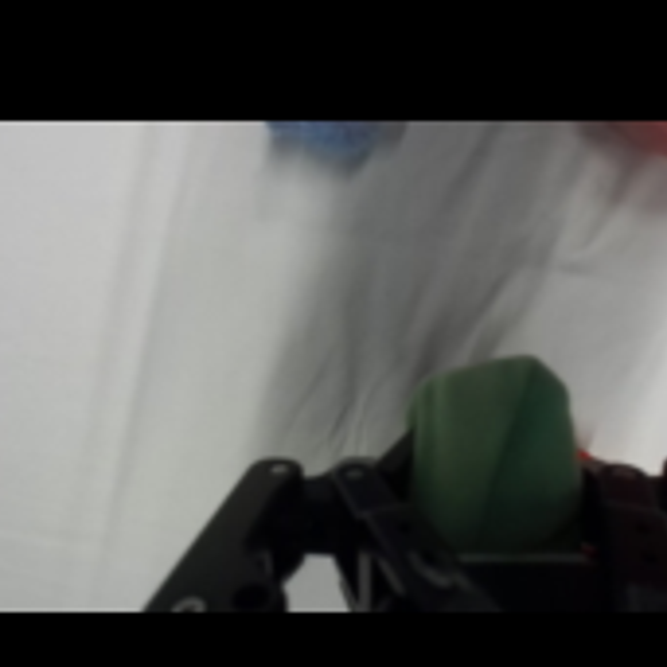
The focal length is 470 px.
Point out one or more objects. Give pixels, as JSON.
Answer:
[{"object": "green triangle", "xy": [497, 450]}]

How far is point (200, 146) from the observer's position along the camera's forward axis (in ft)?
0.932

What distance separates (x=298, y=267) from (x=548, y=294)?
0.154 m

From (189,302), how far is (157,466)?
106 millimetres

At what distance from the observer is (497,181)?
28.1 centimetres

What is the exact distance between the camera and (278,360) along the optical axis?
29.4 cm

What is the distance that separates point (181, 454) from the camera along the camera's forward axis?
0.301 m

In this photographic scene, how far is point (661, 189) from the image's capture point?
0.916 feet

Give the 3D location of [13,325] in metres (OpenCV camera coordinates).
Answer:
(-0.187, -0.004, 0.296)

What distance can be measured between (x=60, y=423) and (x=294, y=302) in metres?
0.162

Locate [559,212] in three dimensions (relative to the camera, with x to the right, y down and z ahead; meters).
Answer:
(0.137, -0.073, 0.282)

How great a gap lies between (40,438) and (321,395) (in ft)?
0.573

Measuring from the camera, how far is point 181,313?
0.293 metres

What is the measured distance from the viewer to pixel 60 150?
0.286 metres

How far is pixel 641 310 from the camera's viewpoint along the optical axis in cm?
28.6
